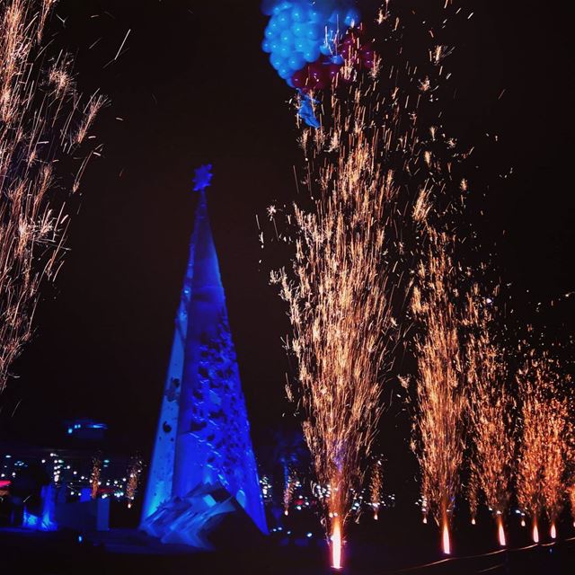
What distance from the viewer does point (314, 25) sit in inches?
430

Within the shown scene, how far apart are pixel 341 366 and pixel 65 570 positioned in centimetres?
645

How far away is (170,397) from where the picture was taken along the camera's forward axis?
47.7 ft

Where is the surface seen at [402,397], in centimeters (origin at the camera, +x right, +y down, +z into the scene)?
(465, 447, 2625)

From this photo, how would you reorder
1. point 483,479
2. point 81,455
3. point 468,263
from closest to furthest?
1. point 468,263
2. point 483,479
3. point 81,455

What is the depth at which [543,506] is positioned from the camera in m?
27.5

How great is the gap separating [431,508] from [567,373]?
1728cm

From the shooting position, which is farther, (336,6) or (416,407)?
(416,407)

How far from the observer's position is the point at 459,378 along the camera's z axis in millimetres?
18234

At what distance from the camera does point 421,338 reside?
781 inches

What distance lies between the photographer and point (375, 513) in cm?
2781

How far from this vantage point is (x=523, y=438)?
24281mm

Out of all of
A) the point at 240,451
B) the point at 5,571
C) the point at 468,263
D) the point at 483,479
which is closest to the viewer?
the point at 5,571

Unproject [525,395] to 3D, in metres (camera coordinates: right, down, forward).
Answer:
(7.62, 3.47, 20.73)

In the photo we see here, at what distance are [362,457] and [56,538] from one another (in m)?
21.9

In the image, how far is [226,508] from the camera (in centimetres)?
1238

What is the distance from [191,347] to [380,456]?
772 inches

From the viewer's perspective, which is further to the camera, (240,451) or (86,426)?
(86,426)

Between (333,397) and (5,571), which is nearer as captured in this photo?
(5,571)

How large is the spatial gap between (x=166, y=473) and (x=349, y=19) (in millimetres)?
9775

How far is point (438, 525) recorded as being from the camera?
779 inches

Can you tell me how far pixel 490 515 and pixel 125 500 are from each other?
17.1m

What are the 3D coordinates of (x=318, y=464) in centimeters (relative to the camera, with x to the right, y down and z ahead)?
(75, 429, 1562)
